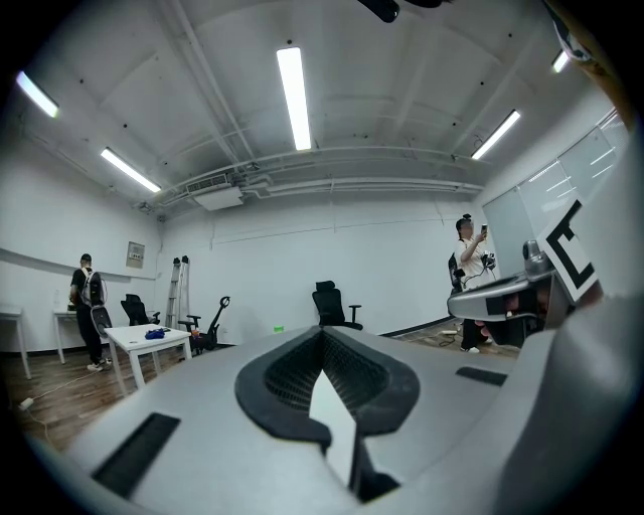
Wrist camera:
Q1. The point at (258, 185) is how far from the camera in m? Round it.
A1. 2.4 m

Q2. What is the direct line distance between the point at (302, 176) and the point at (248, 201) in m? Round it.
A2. 1.3 m

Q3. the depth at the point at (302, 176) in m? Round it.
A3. 2.8 m

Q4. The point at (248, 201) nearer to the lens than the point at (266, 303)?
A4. no

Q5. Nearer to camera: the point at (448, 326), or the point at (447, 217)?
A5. the point at (448, 326)

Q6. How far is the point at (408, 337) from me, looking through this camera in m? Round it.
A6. 2.2 m

